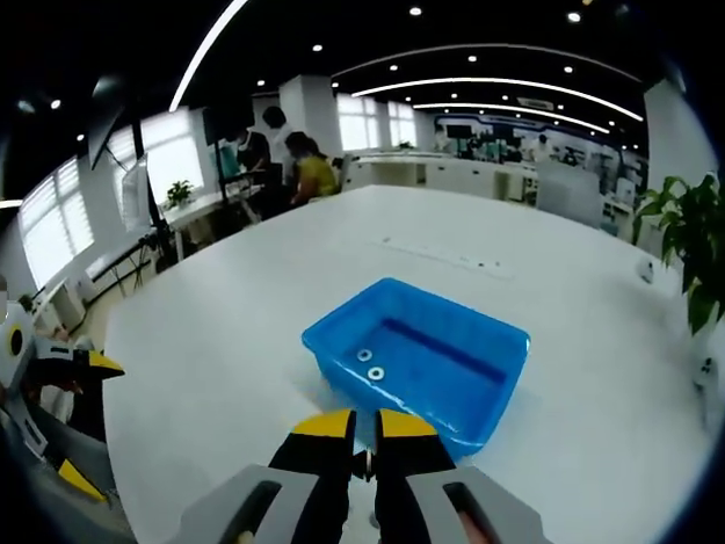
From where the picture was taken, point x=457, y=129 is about 401.0 centimetres away.
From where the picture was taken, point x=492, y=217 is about 61.0 centimetres away.
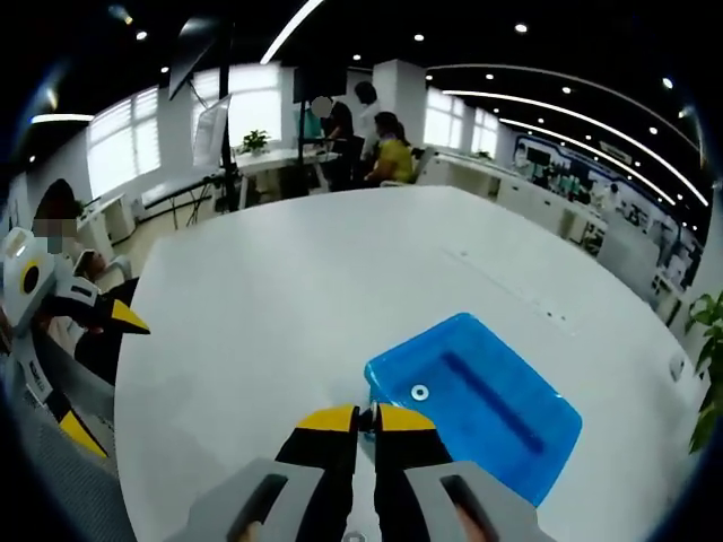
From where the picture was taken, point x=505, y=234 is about 55.6 centimetres away.
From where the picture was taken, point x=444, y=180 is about 265.2 centimetres away.
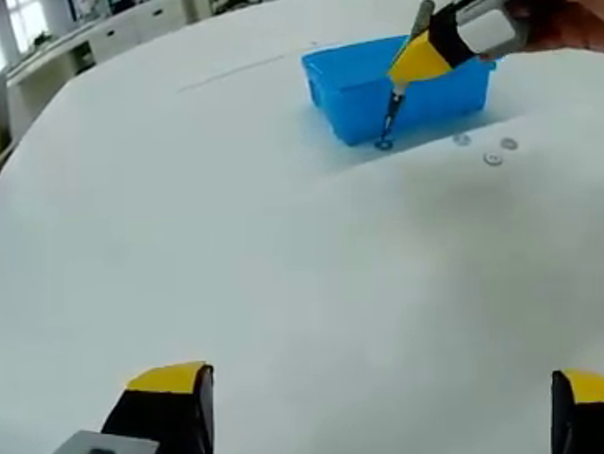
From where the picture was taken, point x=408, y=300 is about 19.1 centimetres away.
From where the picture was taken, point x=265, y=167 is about 30.6 centimetres away.
